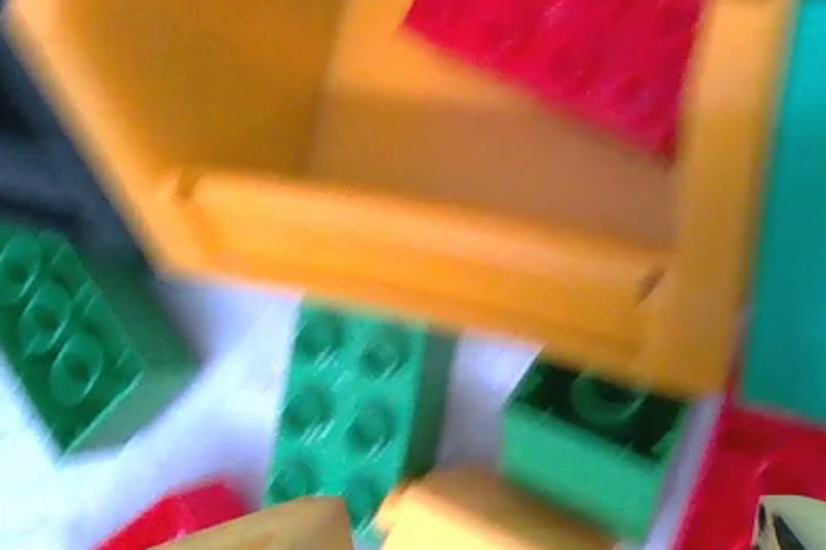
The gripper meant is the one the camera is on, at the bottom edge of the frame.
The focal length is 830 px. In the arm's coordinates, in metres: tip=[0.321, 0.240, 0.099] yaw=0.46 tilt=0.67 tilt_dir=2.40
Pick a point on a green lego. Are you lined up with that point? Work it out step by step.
Green lego: at (87, 340)
Where the gripper would land if it went straight down: (638, 473)
Offset right in the image: about -0.133 m
Offset up in the image: about 0.026 m
Image right, in the arm's axes = (cos(yaw), sin(yaw)) = (cos(0.46), sin(0.46)) = (0.896, 0.444)
Image up, in the arm's axes = (-sin(yaw), cos(yaw)) = (-0.444, 0.896)
Move = offset right * image right + offset up * image up = -0.133 * (0.896, 0.444) + 0.026 * (-0.444, 0.896) = (-0.131, -0.036) m
New position = tip + move = (0.321, 0.240) + (-0.131, -0.036) = (0.190, 0.204) m
Length of the move = sqrt((-0.131)^2 + (-0.036)^2) = 0.136 m
Lined up (within 0.02 m)? 0.136 >= 0.02, so no
